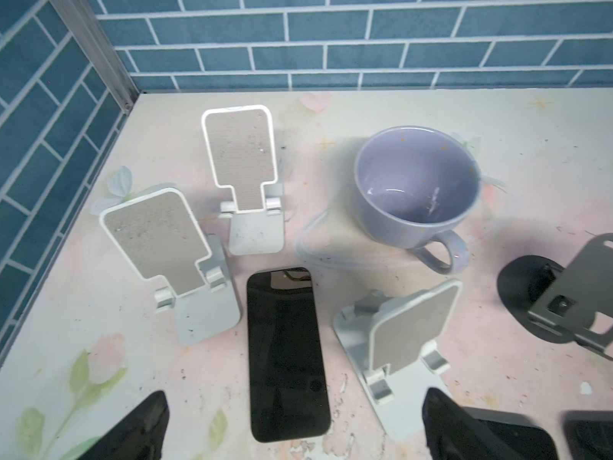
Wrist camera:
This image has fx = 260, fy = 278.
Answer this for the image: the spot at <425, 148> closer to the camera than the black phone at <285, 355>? No
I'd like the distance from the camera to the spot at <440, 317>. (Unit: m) About 0.176 m
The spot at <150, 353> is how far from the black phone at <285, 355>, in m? About 0.141 m
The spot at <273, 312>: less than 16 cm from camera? No
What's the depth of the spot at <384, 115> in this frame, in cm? About 41.9 cm
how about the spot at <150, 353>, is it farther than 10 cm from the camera Yes
